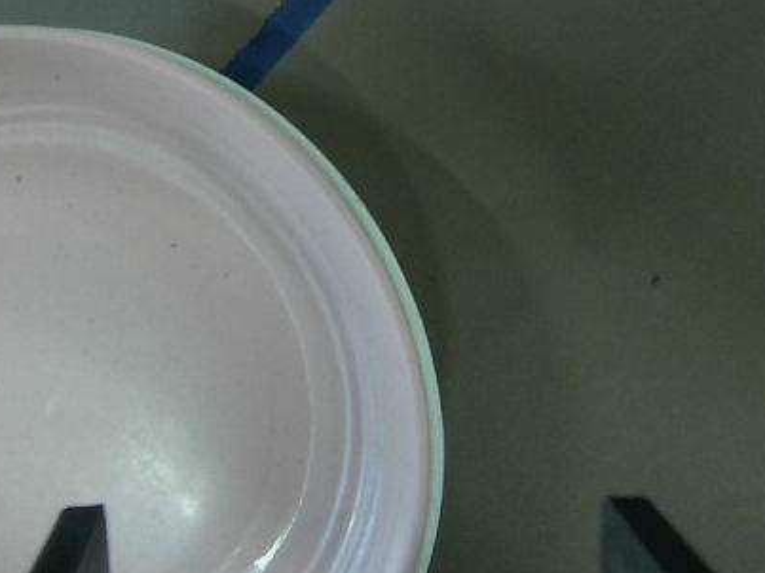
Please state the horizontal and vertical adjustment that aligns the gripper's axis with the cream plate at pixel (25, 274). I need it in inches.
Correction is 3.3 inches left and 1.2 inches up.
Given the gripper's current pointing direction, how far ahead of the fingertips is the cream plate? I need it in inches.
Roughly 3.5 inches ahead of the tips.
